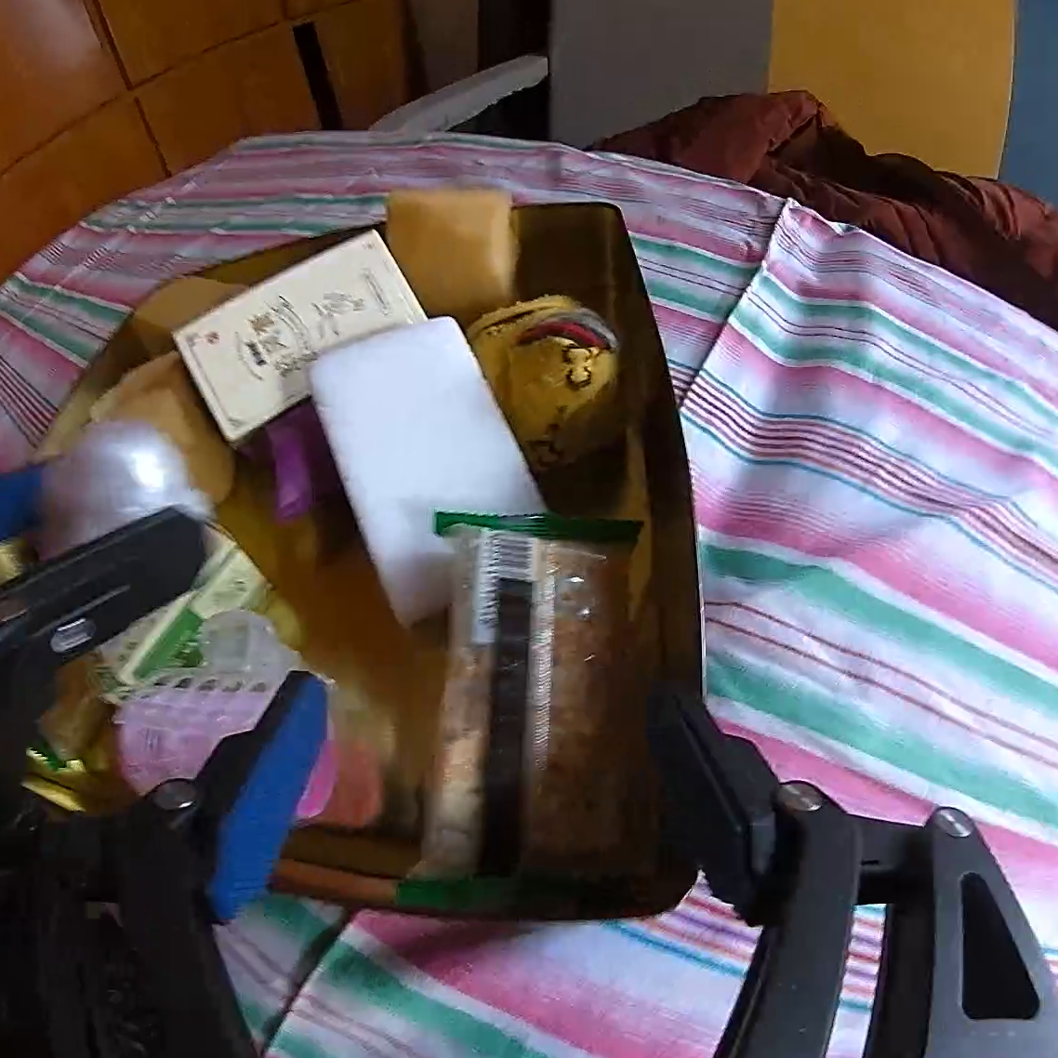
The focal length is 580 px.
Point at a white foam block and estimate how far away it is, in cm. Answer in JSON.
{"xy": [422, 442], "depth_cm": 18.2}
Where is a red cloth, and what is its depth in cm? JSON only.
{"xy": [778, 143], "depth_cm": 39.7}
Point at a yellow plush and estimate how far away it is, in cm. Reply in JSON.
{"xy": [546, 353], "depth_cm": 18.3}
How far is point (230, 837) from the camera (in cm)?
6.7
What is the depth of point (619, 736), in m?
0.134
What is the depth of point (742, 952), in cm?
11.6
